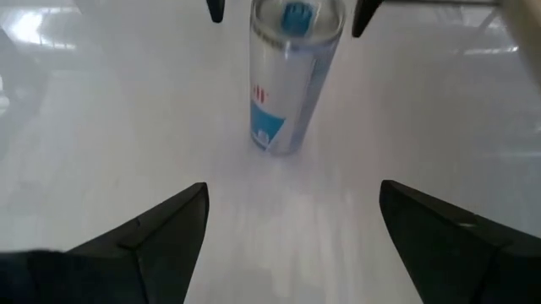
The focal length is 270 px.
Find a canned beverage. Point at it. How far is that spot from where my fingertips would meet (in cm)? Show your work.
Where the fingertips would meet: pixel (296, 197), depth ≈ 10.9 cm
Canned beverage: pixel (296, 30), depth ≈ 14.6 cm
Ahead = object depth - fingertip depth = 14.6 - 10.9 = 3.7 cm
Right of the fingertips ≈ 0.4 cm
Down from the fingertips ≈ -8.3 cm
Distance = √(ahead² + right² + down²) = √(3.7² + 0.4² + (-8.3)²) = 9.1 cm
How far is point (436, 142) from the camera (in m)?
0.27
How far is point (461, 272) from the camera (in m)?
0.07
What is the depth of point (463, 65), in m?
0.32
